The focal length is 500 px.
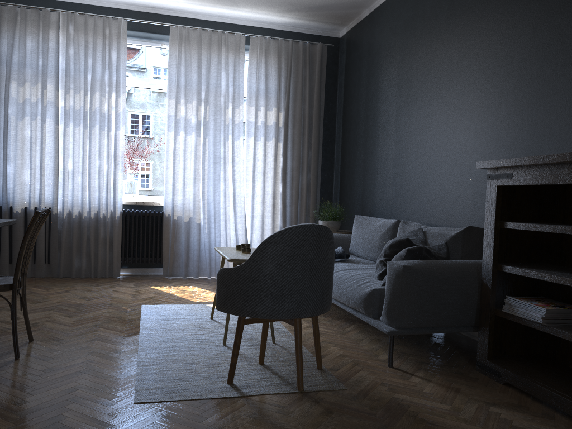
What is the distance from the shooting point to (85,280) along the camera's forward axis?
5181 mm

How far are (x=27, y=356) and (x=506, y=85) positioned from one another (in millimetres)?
3330

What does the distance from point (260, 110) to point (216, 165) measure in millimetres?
815

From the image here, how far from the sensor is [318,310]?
243 centimetres

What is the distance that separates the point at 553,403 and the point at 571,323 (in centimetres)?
39

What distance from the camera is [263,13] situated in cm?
555

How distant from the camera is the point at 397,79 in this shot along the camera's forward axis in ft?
15.3

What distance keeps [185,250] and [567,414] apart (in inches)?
162

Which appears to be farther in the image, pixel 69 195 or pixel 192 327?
pixel 69 195

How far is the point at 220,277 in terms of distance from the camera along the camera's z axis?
2.43 meters

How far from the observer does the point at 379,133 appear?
16.4 ft

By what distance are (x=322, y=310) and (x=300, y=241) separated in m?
0.41

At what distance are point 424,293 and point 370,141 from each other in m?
2.79

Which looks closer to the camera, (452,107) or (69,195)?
(452,107)

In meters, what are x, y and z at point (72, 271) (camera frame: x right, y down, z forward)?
(-2.26, 0.52, 5.25)

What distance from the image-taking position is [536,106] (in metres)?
2.97

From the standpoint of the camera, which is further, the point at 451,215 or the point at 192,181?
the point at 192,181

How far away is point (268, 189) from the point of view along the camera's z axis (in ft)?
18.9

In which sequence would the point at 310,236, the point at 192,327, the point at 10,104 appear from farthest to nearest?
the point at 10,104 > the point at 192,327 > the point at 310,236

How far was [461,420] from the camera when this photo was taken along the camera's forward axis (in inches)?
83.6

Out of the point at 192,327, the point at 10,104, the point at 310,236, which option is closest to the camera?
the point at 310,236

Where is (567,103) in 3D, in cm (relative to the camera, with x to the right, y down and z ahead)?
(156, -66, 275)

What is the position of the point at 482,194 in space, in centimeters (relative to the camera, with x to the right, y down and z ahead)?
(136, -20, 342)
